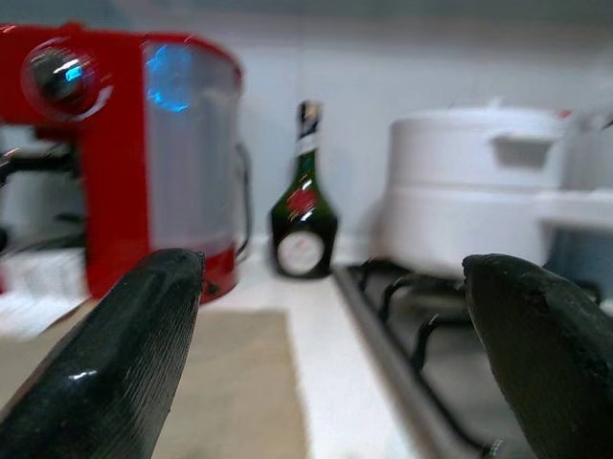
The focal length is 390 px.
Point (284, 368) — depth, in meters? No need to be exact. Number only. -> 0.29
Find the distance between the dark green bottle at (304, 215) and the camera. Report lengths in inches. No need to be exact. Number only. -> 20
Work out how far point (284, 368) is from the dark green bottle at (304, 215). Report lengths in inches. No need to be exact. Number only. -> 10
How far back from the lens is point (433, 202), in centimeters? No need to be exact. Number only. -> 41
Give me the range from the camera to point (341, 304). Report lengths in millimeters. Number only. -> 441
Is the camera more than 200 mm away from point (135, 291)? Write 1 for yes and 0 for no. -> 0
